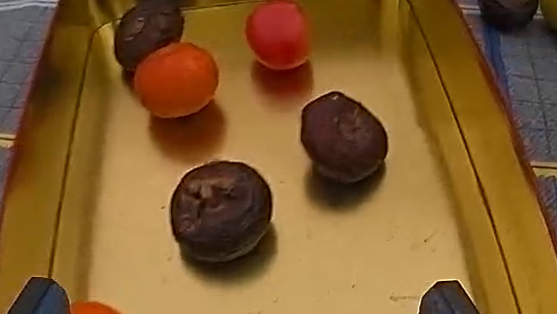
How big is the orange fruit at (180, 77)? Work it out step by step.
True size ≈ 3.6 cm
Edges: (142, 103), (211, 57)
Apparent size = √((211 - 142)² + (103 - 57)²) = 83 px
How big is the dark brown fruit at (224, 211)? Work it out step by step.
True size ≈ 3.7 cm
Edges: (170, 211), (272, 211)
Apparent size = 272 - 170 = 102 px
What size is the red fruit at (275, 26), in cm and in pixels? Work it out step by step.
True size ≈ 3.3 cm
Edges: (269, 1), (286, 70)
Apparent size = √((286 - 269)² + (70 - 1)²) = 71 px
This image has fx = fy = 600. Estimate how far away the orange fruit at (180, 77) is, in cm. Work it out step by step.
Distance = focal length · true size / apparent size = 600 · 3.6 / 83 = 26.0 cm
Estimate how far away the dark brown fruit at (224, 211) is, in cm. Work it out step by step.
Distance = focal length · true size / apparent size = 600 · 3.7 / 102 = 21.8 cm
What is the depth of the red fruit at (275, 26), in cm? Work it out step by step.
Distance = focal length · true size / apparent size = 600 · 3.3 / 71 = 27.9 cm
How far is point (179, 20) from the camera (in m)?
0.288
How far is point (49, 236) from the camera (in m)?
0.227
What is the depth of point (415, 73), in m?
0.280
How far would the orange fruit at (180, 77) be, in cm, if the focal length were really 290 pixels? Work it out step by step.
Distance = focal length · true size / apparent size = 290 · 3.6 / 83 = 12.6 cm
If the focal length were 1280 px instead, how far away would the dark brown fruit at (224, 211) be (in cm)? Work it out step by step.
Distance = focal length · true size / apparent size = 1280 · 3.7 / 102 = 46.4 cm
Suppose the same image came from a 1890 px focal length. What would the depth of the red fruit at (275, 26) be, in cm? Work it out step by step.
Distance = focal length · true size / apparent size = 1890 · 3.3 / 71 = 87.8 cm
